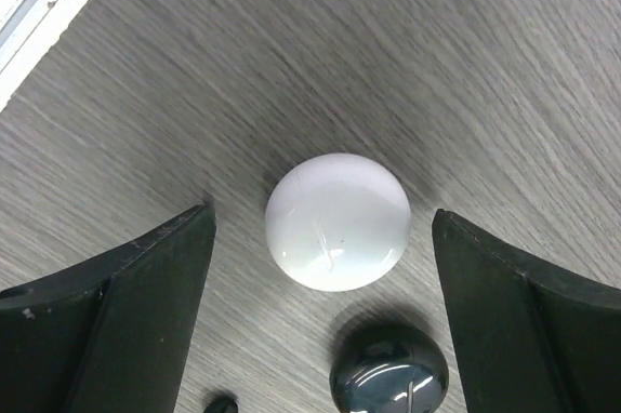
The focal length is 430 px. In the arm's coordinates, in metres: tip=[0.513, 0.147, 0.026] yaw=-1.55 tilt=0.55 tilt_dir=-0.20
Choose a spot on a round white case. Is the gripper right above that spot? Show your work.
Round white case: at (335, 221)
Going straight down, the gripper lands at: (321, 215)
Error right in the picture ~ 0.002 m
Error up in the picture ~ 0.007 m
Picture right, in the arm's axes = (cos(yaw), sin(yaw)) = (cos(-1.55), sin(-1.55)) = (0.021, -1.000)
Picture up, in the arm's axes = (-sin(yaw), cos(yaw)) = (1.000, 0.021)
Move = error right * picture right + error up * picture up = 0.002 * (0.021, -1.000) + 0.007 * (1.000, 0.021) = (0.007, -0.002) m
Goal = tip + move = (0.513, 0.147) + (0.007, -0.002) = (0.520, 0.145) m
Length of the move = sqrt(0.007**2 + (-0.002)**2) = 0.007 m
Lined up (within 0.02 m)? 0.007 < 0.02, so yes
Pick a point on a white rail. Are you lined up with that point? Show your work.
White rail: at (36, 2)
Going straight down, the gripper lands at: (321, 215)
Error right in the picture ~ -0.082 m
Error up in the picture ~ 0.070 m
Picture right, in the arm's axes = (cos(yaw), sin(yaw)) = (cos(-1.55), sin(-1.55)) = (0.021, -1.000)
Picture up, in the arm's axes = (-sin(yaw), cos(yaw)) = (1.000, 0.021)
Move = error right * picture right + error up * picture up = -0.082 * (0.021, -1.000) + 0.070 * (1.000, 0.021) = (0.068, 0.083) m
Goal = tip + move = (0.513, 0.147) + (0.068, 0.083) = (0.581, 0.230) m
Length of the move = sqrt(0.068**2 + 0.083**2) = 0.107 m
Lined up (within 0.02 m)? 0.107 >= 0.02, so no
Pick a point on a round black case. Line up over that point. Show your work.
Round black case: at (390, 374)
Going straight down, the gripper lands at: (321, 215)
Error right in the picture ~ 0.025 m
Error up in the picture ~ -0.062 m
Picture right, in the arm's axes = (cos(yaw), sin(yaw)) = (cos(-1.55), sin(-1.55)) = (0.021, -1.000)
Picture up, in the arm's axes = (-sin(yaw), cos(yaw)) = (1.000, 0.021)
Move = error right * picture right + error up * picture up = 0.025 * (0.021, -1.000) + (-0.062) * (1.000, 0.021) = (-0.061, -0.026) m
Goal = tip + move = (0.513, 0.147) + (-0.061, -0.026) = (0.452, 0.121) m
Length of the move = sqrt((-0.061)**2 + (-0.026)**2) = 0.066 m
Lined up already (within 0.02 m)? 0.066 >= 0.02, so no
